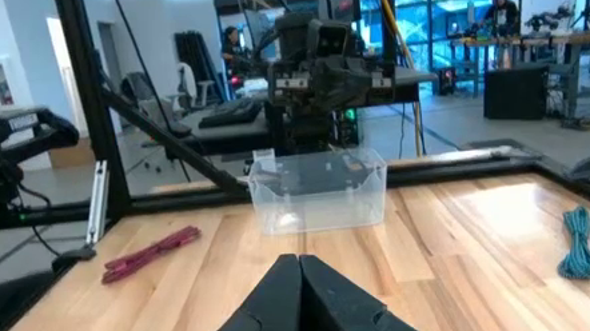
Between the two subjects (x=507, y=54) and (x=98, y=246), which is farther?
(x=507, y=54)

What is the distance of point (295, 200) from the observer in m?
0.606

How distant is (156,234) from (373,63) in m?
0.414

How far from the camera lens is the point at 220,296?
0.469m

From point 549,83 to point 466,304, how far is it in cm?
494.0

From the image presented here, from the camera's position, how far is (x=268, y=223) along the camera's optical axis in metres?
0.614

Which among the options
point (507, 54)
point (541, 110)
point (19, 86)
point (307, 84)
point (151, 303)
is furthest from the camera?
point (507, 54)

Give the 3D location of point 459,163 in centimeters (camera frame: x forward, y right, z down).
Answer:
(81.0, 29.6, -0.2)

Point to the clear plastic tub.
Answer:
[319,187]

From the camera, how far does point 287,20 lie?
25.03 inches

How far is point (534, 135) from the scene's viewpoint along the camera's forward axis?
4.077 m

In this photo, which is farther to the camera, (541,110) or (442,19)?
(442,19)

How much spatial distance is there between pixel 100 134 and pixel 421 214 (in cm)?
53.8

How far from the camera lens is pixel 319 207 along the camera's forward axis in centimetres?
60.9

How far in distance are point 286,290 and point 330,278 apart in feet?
0.040

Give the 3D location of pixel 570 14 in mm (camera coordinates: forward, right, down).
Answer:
(4781, 2823, -1546)

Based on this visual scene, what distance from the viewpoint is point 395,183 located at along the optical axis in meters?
0.758

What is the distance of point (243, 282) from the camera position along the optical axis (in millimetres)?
498
